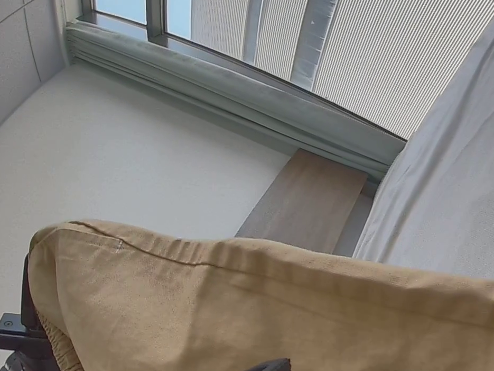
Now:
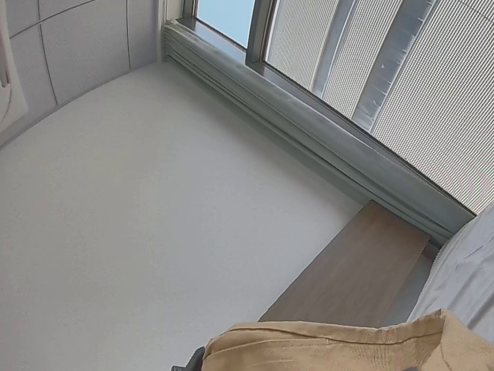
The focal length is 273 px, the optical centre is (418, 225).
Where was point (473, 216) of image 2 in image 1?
[406, 142]
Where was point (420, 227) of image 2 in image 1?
[356, 167]
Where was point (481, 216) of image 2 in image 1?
[411, 139]
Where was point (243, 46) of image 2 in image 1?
[143, 23]
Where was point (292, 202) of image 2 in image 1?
[217, 168]
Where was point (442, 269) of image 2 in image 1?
[380, 202]
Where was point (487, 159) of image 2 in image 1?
[410, 78]
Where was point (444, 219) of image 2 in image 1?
[376, 152]
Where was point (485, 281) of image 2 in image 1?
[406, 195]
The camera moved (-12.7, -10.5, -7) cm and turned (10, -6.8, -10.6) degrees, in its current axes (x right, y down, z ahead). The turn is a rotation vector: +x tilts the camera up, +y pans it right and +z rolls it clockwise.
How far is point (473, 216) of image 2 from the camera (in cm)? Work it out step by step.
In image 1: (406, 142)
Lens distortion: small
Without the rotation = (406, 142) rotated by (-10, 6.8, 10.6) degrees = (449, 194)
Disparity in x = 449 - 473 = -24 px
Pixels from centre = 449 - 418 = 31 px
Depth = (focal length * move right - pixels from centre * move ahead) / disparity = (273 * (-12.7) - 31 * (-7)) / (-24) = (-3467.1 - (-217)) / (-24) = -3250.1 / (-24) = 135.4 cm
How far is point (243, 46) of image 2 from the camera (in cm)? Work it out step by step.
In image 1: (143, 23)
Lens distortion: too large to triangulate
Estimated depth: about 142.7 cm
